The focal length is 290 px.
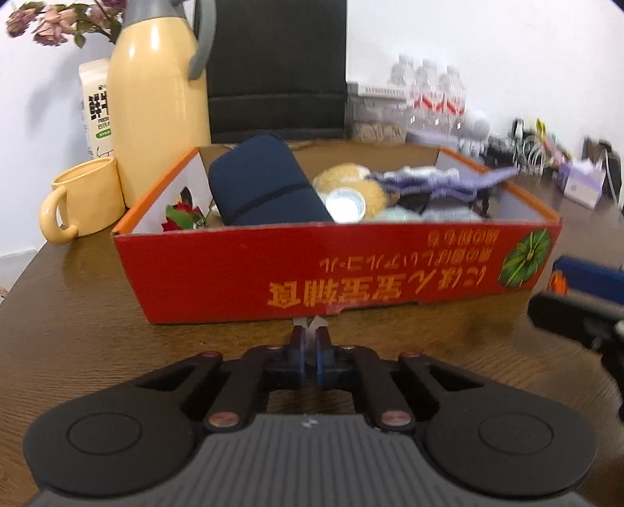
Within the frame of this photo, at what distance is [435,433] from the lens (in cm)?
5.0

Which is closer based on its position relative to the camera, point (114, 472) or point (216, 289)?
point (114, 472)

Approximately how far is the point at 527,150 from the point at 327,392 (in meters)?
0.816

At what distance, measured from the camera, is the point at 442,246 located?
6.63 inches

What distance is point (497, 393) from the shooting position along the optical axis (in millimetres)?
59

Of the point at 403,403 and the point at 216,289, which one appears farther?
the point at 216,289

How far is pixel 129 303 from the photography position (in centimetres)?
19.8

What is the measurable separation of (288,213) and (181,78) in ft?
0.792

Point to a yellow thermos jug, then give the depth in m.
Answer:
(159, 100), 0.276 m

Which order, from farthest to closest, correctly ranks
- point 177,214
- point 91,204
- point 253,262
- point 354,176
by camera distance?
point 91,204 → point 354,176 → point 177,214 → point 253,262

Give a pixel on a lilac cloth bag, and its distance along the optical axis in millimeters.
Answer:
(443, 181), 200 millimeters

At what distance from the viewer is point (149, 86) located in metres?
0.262

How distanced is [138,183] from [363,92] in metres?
0.351

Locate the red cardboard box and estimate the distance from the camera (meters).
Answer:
(332,274), 0.169 meters

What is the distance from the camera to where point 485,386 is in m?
0.065

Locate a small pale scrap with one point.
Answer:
(311, 337)

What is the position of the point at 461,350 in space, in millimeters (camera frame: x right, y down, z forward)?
(97, 62, 166)

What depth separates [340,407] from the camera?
5.43 inches

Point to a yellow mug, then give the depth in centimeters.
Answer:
(83, 203), 27.1 centimeters

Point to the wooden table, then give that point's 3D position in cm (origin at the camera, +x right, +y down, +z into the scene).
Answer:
[76,313], at (-19.7, 4.8, 18.4)

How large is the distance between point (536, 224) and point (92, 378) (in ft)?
1.065

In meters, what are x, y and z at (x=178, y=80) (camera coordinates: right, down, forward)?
(-0.156, -0.204, 0.275)

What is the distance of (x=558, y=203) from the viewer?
17.32 inches
